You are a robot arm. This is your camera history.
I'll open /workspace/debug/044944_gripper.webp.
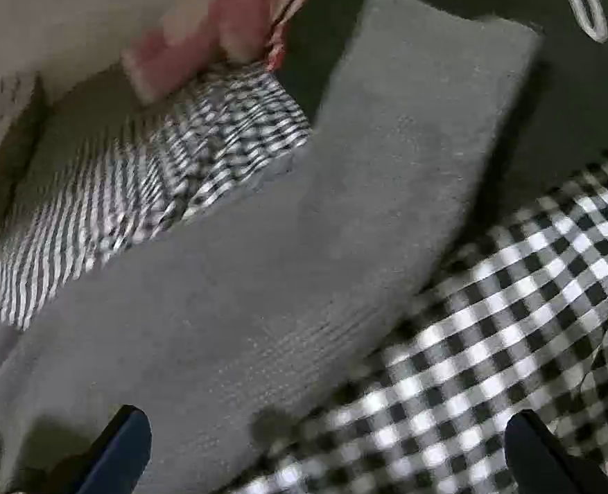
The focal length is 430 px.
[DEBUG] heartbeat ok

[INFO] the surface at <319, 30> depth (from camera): 15.7 inches
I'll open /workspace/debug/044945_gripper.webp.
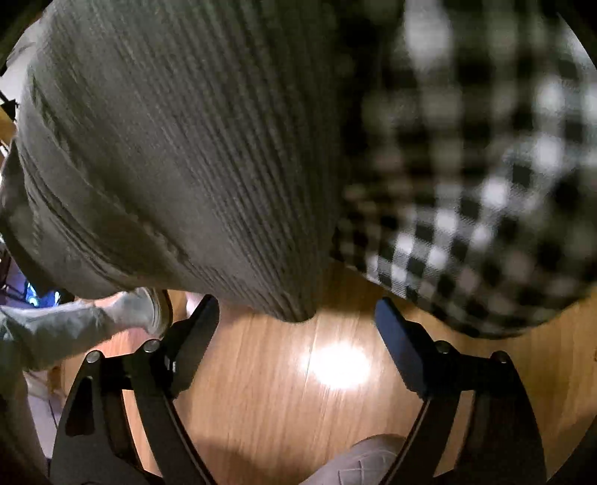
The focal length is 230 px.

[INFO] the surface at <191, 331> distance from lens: 3.3 inches
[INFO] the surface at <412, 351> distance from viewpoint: 2.9 inches
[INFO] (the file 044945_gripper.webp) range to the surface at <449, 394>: 2.1 inches
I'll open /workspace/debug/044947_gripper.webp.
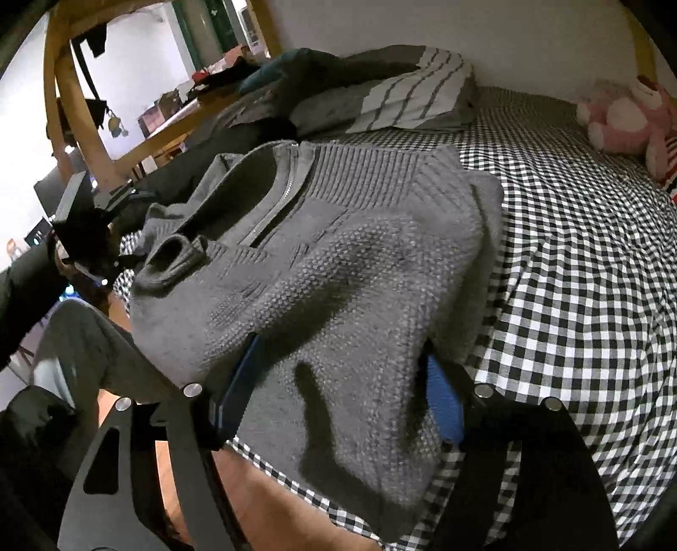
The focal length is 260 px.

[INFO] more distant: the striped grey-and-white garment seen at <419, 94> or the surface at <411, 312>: The striped grey-and-white garment seen at <419, 94>
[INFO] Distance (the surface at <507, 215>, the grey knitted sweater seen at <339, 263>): 8.1 inches
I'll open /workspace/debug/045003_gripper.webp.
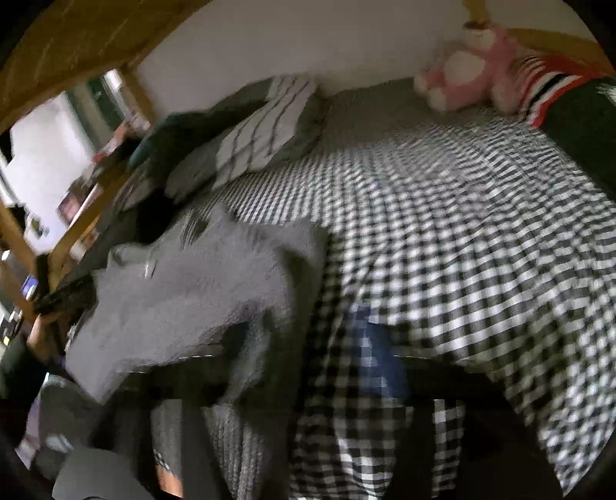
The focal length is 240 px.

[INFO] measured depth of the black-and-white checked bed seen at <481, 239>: 6.4 inches
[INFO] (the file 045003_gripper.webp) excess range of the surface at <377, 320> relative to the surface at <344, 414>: 1.5 inches
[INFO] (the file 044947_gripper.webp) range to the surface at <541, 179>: 9.4 inches
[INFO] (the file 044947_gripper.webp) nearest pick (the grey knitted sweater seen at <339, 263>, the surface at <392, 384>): The surface at <392, 384>
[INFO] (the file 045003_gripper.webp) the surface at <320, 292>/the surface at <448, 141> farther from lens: The surface at <448, 141>
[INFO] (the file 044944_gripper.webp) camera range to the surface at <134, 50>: 25.1 inches
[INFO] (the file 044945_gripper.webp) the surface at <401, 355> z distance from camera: 3.3 inches
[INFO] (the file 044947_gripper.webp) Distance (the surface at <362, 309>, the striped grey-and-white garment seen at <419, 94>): 22.5 inches
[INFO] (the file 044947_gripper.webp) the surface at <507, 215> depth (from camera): 8.7 inches
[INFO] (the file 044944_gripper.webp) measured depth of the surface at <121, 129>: 22.1 inches
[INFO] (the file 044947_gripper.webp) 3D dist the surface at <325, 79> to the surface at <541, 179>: 26.6 inches
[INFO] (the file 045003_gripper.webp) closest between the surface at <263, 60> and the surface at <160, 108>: The surface at <263, 60>
